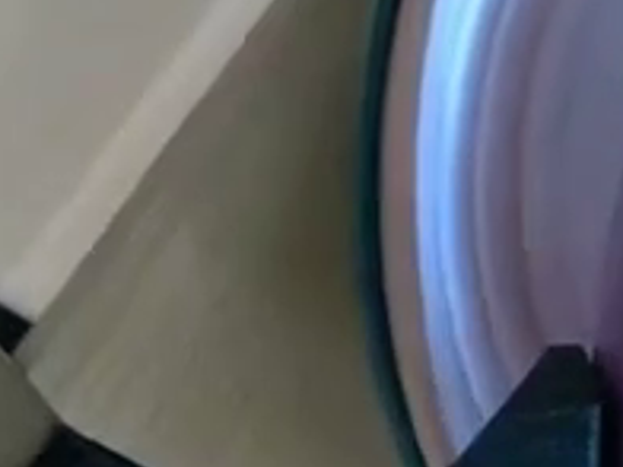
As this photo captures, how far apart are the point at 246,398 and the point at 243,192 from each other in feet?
0.097

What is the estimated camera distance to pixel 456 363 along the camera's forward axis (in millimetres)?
137

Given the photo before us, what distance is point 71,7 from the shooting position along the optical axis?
28.6 cm

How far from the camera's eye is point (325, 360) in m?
0.154

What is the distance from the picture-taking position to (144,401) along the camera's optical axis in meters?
0.148

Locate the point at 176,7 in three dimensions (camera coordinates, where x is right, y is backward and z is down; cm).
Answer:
(-3.5, -29.7, -6.3)

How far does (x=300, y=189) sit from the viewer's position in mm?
154

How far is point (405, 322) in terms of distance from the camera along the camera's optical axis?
0.136 metres

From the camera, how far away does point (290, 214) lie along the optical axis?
154mm

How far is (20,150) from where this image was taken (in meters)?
0.286

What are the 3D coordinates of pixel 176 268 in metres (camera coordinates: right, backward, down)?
(-0.018, -0.151, 0.005)

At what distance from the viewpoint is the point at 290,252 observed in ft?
0.505

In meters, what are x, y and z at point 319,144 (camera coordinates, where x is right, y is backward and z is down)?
(0.002, -0.154, -0.013)
